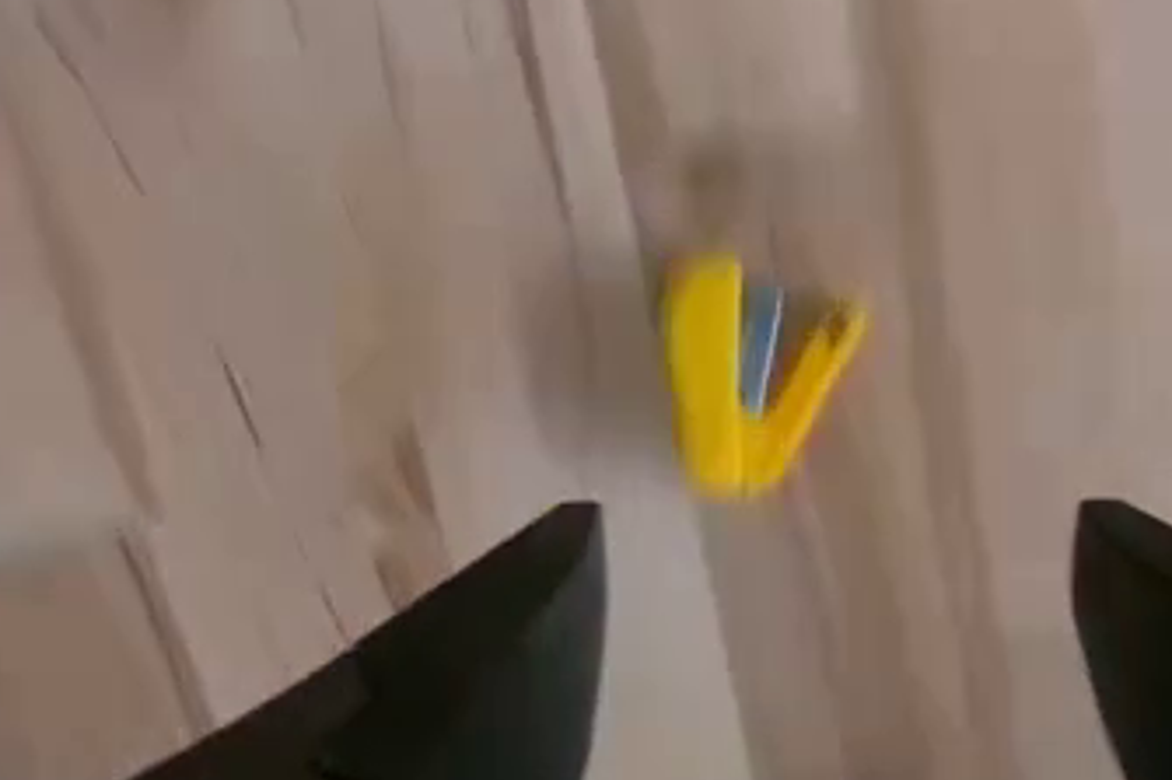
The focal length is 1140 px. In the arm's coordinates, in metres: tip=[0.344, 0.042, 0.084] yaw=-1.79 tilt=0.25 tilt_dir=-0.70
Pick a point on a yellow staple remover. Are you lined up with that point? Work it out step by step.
Yellow staple remover: at (757, 369)
Where the gripper would land: (749, 399)
Offset right in the image ≈ 0.003 m
Offset up in the image ≈ 0.004 m
Image right, in the arm's axes = (cos(yaw), sin(yaw)) = (cos(-1.79), sin(-1.79)) = (-0.217, -0.976)
Image up, in the arm's axes = (-sin(yaw), cos(yaw)) = (0.976, -0.217)
Move = offset right × image right + offset up × image up = 0.003 × (-0.217, -0.976) + 0.004 × (0.976, -0.217) = (0.003, -0.004) m
New position = tip + move = (0.344, 0.042) + (0.003, -0.004) = (0.347, 0.038) m
Length of the move = √(0.003² + (-0.004)²) = 0.005 m
Lined up (within 0.02 m)? 0.005 < 0.02, so yes
